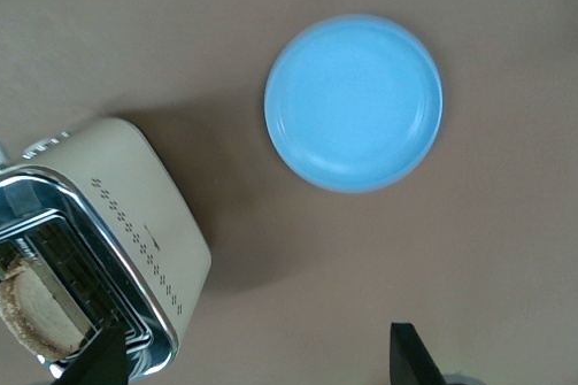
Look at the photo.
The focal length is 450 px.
(1) Which horizontal direction must the toaster itself travel to be centred in the picture?
Solution: Right.
(2) which way does the toaster need to move to get to the blue plate located at 353,89? left or right?
Solution: Right.
(3) In image coordinates, must the blue plate located at 353,89 move up or down to reach the toaster?
Solution: Down.
